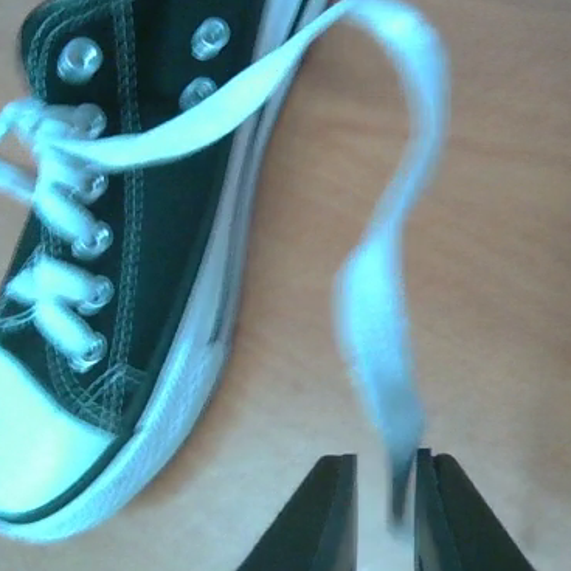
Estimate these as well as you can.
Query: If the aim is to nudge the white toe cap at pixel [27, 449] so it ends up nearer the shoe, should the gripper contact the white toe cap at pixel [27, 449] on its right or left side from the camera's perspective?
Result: Left.
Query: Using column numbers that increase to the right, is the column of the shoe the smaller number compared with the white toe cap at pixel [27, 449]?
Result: No.
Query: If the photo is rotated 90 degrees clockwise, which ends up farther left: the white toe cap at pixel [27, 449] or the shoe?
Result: The white toe cap.
